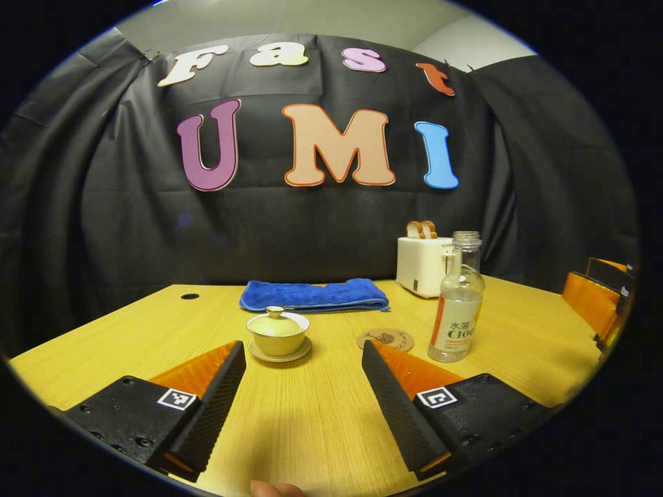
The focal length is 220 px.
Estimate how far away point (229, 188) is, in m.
0.612
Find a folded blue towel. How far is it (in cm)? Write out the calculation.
Pixel: (314, 295)
Opposite edges: (240, 297), (385, 294)
Size in the image = sqrt((385 - 240)**2 + (297 - 294)**2) = 145 px
True size ~ 30.8 cm
Distance = focal length * true size / size in the image = 220 * 30.8 / 145 = 46.7 cm
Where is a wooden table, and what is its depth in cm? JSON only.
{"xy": [148, 342], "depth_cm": 28.1}
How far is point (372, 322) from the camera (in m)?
0.382
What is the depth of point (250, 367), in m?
0.247
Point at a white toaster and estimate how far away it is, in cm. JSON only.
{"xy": [421, 262], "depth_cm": 47.1}
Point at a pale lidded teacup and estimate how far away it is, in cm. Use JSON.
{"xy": [278, 333], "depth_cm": 25.0}
